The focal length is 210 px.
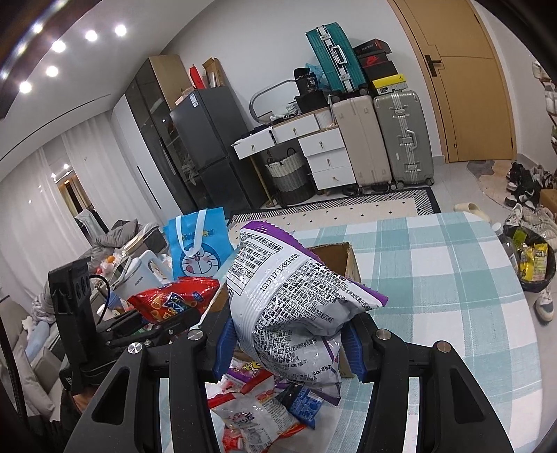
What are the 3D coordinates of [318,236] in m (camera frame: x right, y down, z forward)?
(0.092, -0.013, 0.661)

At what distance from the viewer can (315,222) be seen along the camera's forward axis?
1.913 metres

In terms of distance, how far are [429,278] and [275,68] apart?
2905mm

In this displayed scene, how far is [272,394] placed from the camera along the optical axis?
20.9 centimetres

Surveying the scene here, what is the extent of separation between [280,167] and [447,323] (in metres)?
2.306

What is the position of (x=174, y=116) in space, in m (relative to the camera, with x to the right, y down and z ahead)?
(-1.644, -1.796, 2.390)

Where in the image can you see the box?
[343, 256]

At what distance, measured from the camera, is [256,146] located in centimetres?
229.0

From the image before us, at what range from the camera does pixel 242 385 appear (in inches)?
9.82

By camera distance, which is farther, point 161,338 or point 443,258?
point 443,258

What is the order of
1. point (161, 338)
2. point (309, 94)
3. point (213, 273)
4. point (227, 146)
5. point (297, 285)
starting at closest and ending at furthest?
1. point (297, 285)
2. point (161, 338)
3. point (213, 273)
4. point (309, 94)
5. point (227, 146)

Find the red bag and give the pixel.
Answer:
(174, 300)

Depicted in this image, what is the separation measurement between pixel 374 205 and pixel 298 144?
1.253 metres

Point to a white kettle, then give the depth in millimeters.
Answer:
(139, 275), 634 millimeters

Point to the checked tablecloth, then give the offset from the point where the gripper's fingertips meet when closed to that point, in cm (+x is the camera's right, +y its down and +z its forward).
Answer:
[453, 279], offset (31.2, 3.7, 18.4)

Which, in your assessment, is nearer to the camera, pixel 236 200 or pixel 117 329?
pixel 117 329

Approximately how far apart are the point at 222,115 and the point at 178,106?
2.323ft

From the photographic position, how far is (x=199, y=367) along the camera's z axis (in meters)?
0.063

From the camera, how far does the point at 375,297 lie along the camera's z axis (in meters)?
0.091

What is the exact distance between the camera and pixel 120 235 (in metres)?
1.739

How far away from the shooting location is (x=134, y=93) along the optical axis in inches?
90.90
